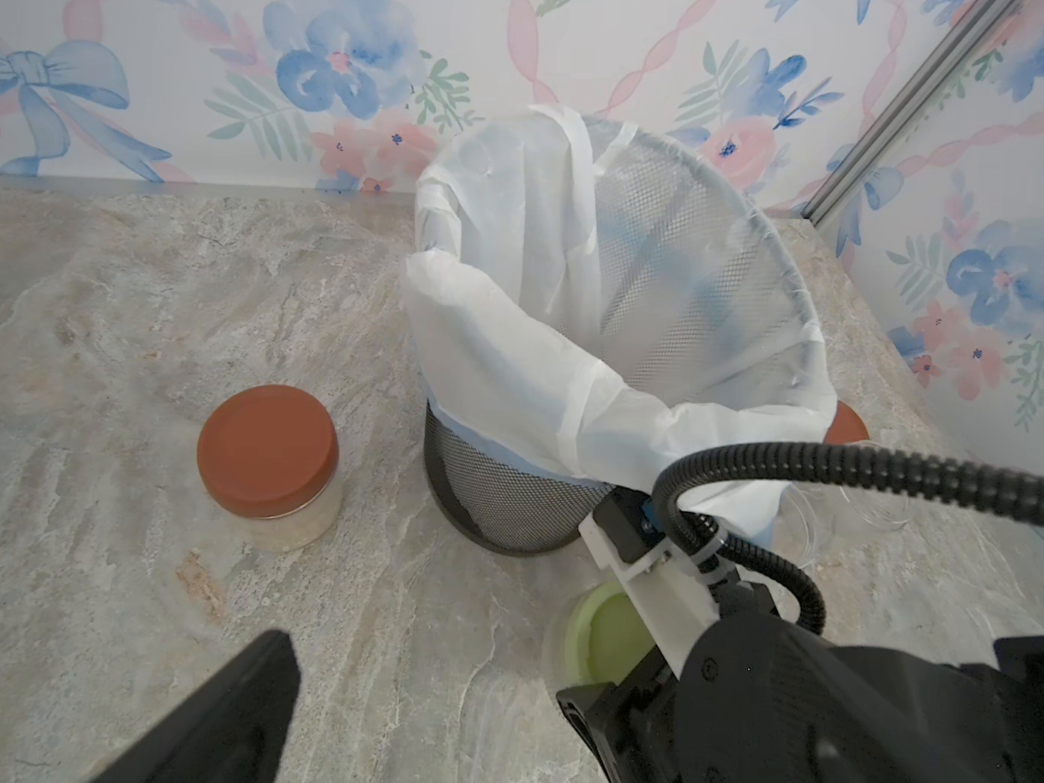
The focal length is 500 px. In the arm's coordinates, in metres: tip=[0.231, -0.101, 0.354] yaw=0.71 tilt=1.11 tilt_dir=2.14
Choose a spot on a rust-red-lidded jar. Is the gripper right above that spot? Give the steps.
Rust-red-lidded jar: pixel (268, 455)
Spot straight below the gripper: (406, 721)
Gap right in the image ≈ -0.114 m
Gap up in the image ≈ 0.130 m
Image right, in the arm's axes = (cos(yaw), sin(yaw)) = (cos(0.71), sin(0.71)) = (0.758, 0.652)
Image up, in the arm's axes = (-sin(yaw), cos(yaw)) = (-0.652, 0.758)
Move = gap right * image right + gap up * image up = -0.114 * (0.758, 0.652) + 0.130 * (-0.652, 0.758) = (-0.171, 0.024) m
New position = tip + move = (0.231, -0.101) + (-0.171, 0.024) = (0.060, -0.077) m
Distance to move = sqrt((-0.171)^2 + 0.024^2) = 0.173 m
Lined up (within 0.02 m)? 0.173 >= 0.02, so no
